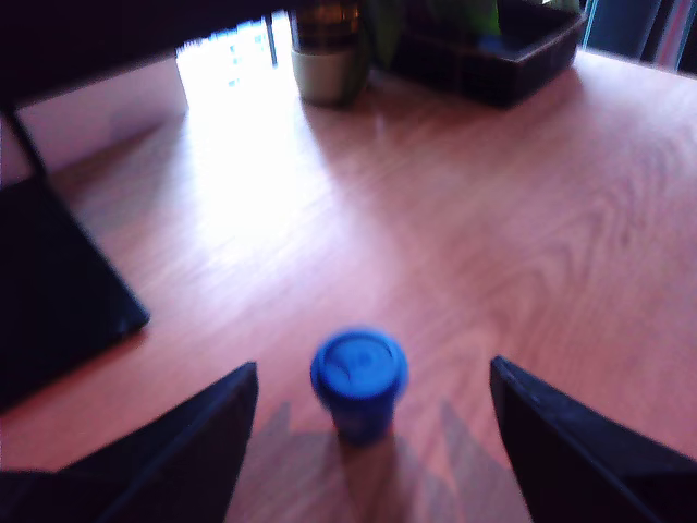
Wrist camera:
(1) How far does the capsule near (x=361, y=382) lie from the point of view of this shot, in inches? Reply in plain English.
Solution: Along the camera's viewing axis, the capsule near (x=361, y=382) is 6.9 in out.
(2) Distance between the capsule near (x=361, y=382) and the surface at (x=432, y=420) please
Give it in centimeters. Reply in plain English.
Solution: The direct distance between the capsule near (x=361, y=382) and the surface at (x=432, y=420) works out to 5.1 cm.
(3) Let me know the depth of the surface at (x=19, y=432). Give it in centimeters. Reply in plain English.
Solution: The surface at (x=19, y=432) has a depth from the camera of 21.3 cm.
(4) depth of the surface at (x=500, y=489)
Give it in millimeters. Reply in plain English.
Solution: The surface at (x=500, y=489) has a depth from the camera of 187 mm.
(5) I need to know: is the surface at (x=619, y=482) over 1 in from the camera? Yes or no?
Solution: Yes
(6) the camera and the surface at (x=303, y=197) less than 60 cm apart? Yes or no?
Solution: Yes
